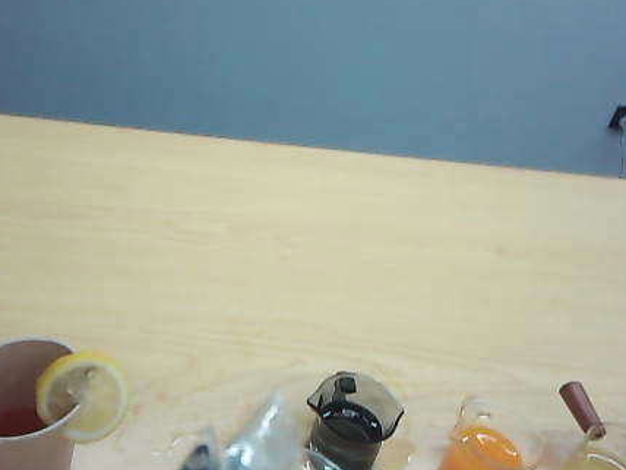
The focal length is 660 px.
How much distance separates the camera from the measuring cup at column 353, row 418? about 47.0 centimetres
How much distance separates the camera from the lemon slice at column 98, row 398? about 38.7 centimetres
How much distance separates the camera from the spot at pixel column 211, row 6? about 170.9 centimetres
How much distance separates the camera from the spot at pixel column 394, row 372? about 58.2 centimetres
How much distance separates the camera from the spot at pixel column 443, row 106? about 204.9 centimetres
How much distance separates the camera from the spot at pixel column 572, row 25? about 196.0 centimetres
